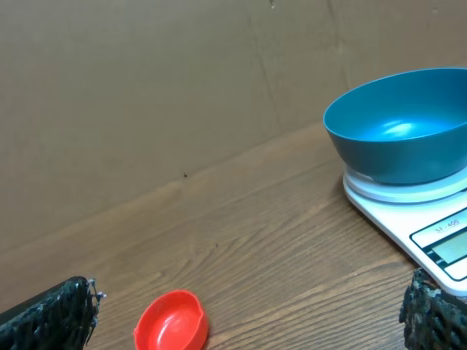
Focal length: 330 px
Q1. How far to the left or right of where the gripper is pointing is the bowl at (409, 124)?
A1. 7.6 in to the right.

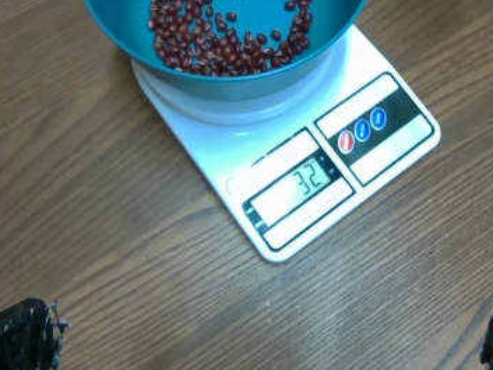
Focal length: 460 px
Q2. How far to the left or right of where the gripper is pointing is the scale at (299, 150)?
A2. 0.6 in to the right.

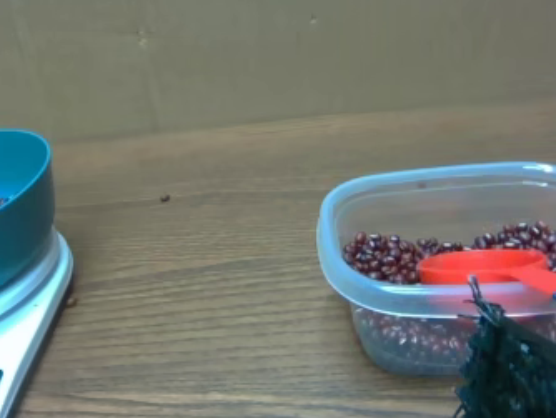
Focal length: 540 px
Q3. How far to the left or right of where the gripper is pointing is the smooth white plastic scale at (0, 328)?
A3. 5.4 in to the left.

